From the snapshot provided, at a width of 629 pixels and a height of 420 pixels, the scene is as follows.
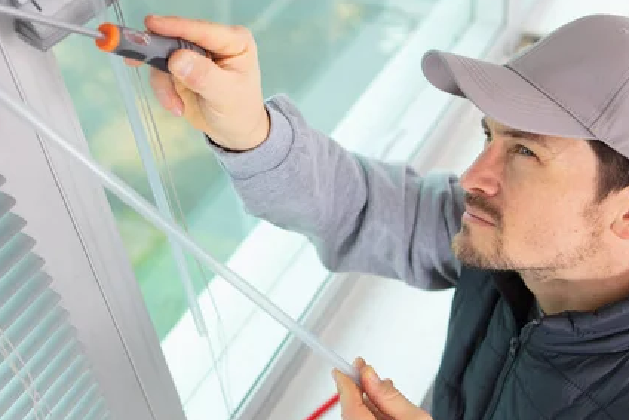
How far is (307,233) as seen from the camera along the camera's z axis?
38.0 inches

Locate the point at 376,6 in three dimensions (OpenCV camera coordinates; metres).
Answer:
(0.14, -0.46, 1.71)

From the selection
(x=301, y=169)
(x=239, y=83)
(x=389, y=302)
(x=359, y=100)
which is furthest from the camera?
(x=359, y=100)

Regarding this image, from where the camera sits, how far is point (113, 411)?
75cm

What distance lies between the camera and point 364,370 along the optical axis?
2.42 ft

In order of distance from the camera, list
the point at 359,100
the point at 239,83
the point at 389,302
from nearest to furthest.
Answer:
the point at 239,83 < the point at 389,302 < the point at 359,100

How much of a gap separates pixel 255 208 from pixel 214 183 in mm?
428

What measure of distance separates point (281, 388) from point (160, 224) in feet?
2.17

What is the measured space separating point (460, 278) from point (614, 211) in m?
0.27

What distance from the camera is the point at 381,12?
1.72 metres

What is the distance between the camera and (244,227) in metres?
1.35

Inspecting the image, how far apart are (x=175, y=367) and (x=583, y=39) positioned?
26.9 inches

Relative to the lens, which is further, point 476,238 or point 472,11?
point 472,11

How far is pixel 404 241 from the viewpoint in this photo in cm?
102

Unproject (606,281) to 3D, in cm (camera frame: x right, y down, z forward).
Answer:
(36, 9, 92)

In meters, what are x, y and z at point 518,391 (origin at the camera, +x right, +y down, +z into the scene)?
(0.26, 0.23, 0.93)

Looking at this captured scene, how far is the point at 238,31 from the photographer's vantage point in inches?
26.2

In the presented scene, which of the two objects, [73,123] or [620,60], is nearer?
[73,123]

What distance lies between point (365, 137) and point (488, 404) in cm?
65

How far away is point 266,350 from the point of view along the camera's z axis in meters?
1.14

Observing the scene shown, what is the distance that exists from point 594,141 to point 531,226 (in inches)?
4.5

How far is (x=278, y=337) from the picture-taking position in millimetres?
1163

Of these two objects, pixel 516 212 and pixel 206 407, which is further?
pixel 206 407
